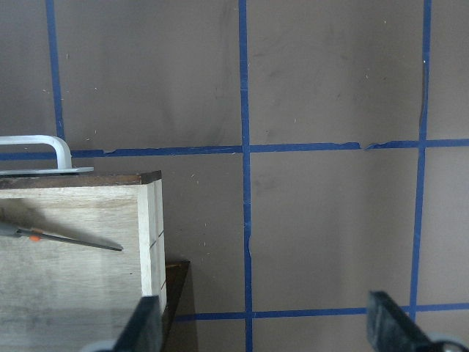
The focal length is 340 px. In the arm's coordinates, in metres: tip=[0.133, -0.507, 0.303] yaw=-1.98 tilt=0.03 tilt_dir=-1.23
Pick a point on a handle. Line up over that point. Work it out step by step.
Handle: pixel (62, 150)
Going straight down, the gripper lands at: (242, 202)
Offset right in the picture ≈ -0.162 m
Offset up in the picture ≈ 0.074 m
Picture right, in the arm's axes = (cos(yaw), sin(yaw)) = (cos(-1.98), sin(-1.98)) = (-0.398, -0.917)
Picture up, in the arm's axes = (-sin(yaw), cos(yaw)) = (0.917, -0.398)
Move = offset right × picture right + offset up × picture up = -0.162 × (-0.398, -0.917) + 0.074 × (0.917, -0.398) = (0.132, 0.119) m
Goal = tip + move = (0.133, -0.507) + (0.132, 0.119) = (0.265, -0.388) m
Distance to move = √(0.132² + 0.119²) = 0.178 m
Lined up before moving (within 0.02 m)? 0.178 ≥ 0.02, so no
